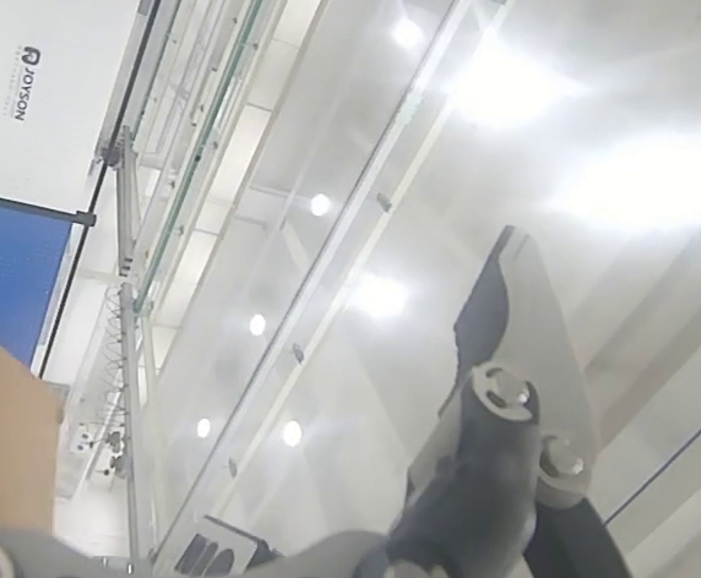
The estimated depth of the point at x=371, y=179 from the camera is 492.8 centimeters.
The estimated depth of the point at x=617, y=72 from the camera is 397.0 centimeters.
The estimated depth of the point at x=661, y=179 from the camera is 413.2 centimeters.
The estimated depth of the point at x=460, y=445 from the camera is 8.7 centimeters.
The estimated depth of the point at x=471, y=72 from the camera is 439.8 centimeters.
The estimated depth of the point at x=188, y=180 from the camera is 572.9 centimeters.
